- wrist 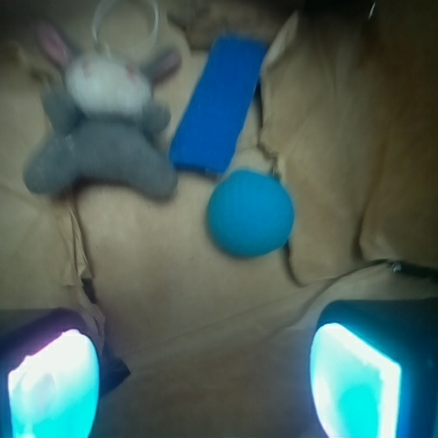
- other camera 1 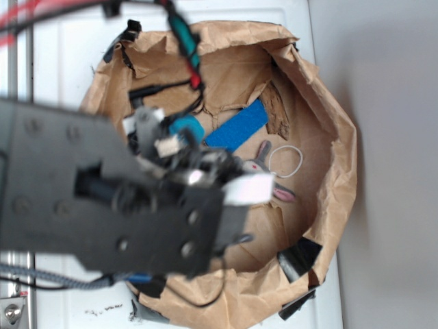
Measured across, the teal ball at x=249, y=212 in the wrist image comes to 3.9 centimeters.
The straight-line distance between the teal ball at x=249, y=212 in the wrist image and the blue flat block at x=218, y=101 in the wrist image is 5.2 centimeters.
